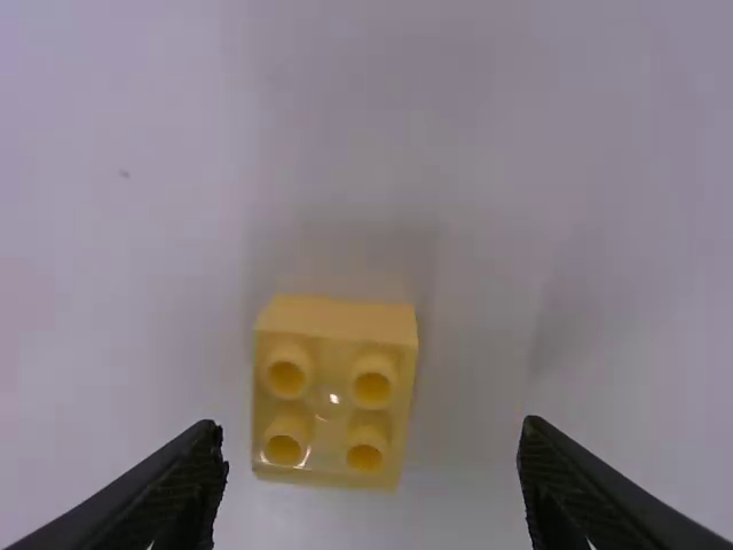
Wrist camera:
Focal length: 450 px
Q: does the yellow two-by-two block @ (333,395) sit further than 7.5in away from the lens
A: no
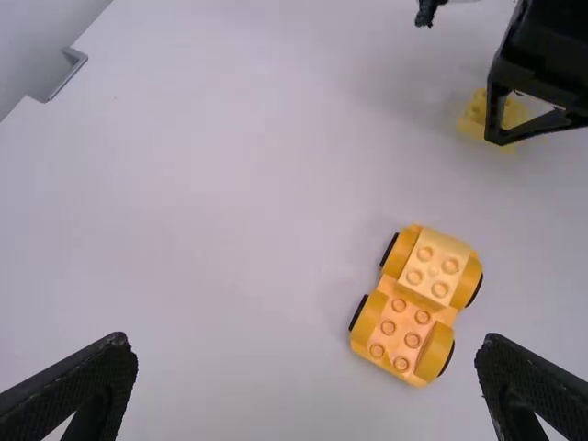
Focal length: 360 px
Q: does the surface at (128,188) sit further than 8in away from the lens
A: yes
